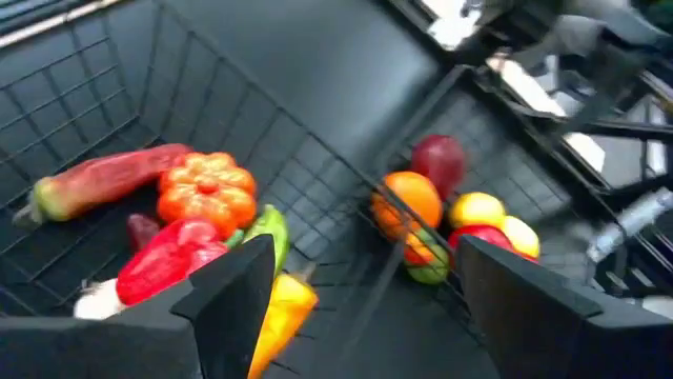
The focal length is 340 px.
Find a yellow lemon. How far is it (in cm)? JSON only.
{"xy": [477, 210], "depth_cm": 41.3}
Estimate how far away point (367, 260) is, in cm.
38.3
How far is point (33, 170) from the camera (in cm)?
27.8
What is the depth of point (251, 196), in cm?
29.4
